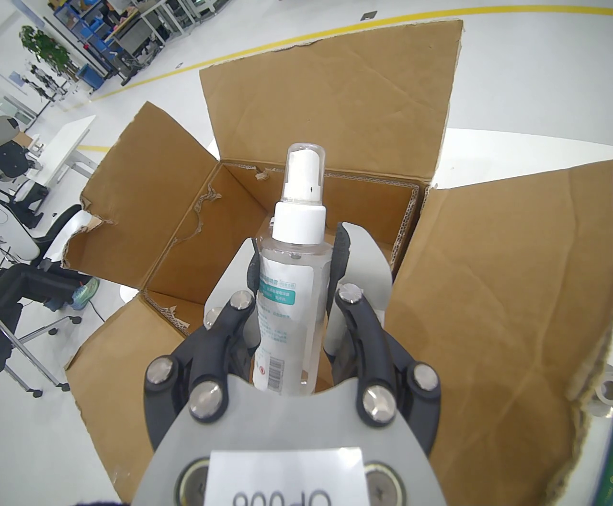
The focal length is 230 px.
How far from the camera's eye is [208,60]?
2.692 m

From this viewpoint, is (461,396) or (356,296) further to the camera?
(461,396)

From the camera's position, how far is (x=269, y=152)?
299mm

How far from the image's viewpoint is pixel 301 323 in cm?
11.0

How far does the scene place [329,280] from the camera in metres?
0.112

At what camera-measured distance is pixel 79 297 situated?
161.8 cm

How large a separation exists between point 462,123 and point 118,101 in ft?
15.901

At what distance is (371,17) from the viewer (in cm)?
167.5

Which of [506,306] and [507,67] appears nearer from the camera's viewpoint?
[506,306]

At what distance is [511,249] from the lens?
13.0 cm

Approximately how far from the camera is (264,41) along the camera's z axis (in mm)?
2258

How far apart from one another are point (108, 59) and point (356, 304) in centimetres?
623.5

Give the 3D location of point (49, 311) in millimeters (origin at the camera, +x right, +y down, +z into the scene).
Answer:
(-2164, 574, 1906)

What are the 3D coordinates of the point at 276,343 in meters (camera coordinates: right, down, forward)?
(-0.010, 0.048, 0.113)

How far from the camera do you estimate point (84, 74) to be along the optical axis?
420.7cm

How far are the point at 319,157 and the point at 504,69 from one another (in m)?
1.677

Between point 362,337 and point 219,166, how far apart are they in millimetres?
364

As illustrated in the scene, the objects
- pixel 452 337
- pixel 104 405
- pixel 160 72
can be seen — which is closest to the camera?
pixel 452 337

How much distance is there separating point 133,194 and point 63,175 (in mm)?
4529

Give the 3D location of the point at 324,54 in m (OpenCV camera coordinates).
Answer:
(0.027, -0.178, 0.204)

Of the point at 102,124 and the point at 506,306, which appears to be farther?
the point at 102,124

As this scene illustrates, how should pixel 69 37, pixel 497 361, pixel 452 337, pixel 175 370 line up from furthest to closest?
pixel 69 37 → pixel 452 337 → pixel 497 361 → pixel 175 370
